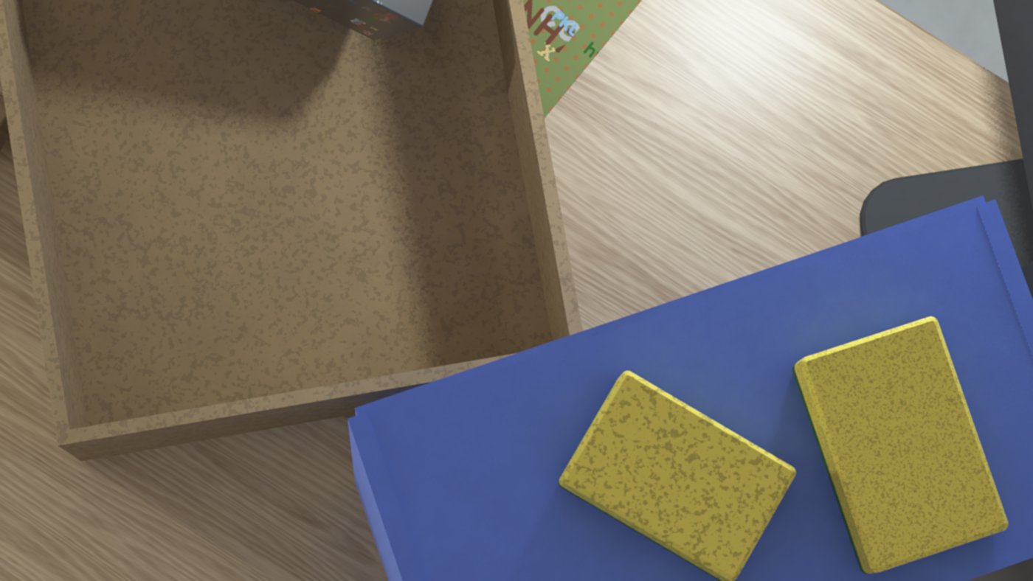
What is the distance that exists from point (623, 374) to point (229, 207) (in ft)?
1.719

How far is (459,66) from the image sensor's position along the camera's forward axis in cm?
162.4

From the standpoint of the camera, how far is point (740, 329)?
1.172 meters

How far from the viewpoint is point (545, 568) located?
1.153 metres

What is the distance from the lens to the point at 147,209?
1601mm

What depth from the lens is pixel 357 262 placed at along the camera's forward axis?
160.4 centimetres

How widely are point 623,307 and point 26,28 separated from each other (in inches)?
15.88

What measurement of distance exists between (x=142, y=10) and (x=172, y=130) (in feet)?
0.253

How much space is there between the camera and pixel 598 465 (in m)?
1.130

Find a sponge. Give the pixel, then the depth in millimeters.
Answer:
[899,445], 1141 millimeters

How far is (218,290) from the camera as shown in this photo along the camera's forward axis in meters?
1.597

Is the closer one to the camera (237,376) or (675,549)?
(675,549)

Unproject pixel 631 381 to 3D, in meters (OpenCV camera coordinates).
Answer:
(0.050, 0.039, 1.136)

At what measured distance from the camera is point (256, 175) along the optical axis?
5.274 ft

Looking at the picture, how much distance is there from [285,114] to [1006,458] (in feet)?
1.966

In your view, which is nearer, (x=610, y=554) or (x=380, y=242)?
(x=610, y=554)

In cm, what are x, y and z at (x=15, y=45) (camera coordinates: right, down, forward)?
(-29.1, -14.2, 152.8)
